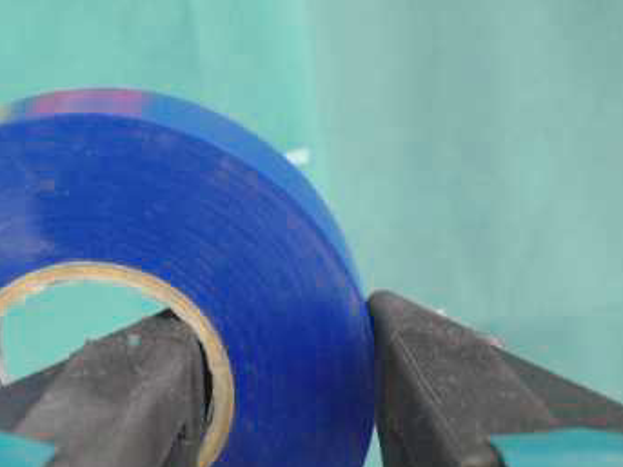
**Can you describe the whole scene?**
A dark gripper is closed around one side of a large blue roll of tape with a tan inner core. Behind it is a blue-green surface, a little blurry, with a lighter green area toward the left.

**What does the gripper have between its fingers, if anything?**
It has one side of a blue roll of tape between its fingers.

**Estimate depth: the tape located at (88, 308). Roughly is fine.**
16 inches

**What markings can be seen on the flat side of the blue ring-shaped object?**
It has faint, fine curved lines that follow its round shape.

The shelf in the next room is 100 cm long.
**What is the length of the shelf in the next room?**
100 cm

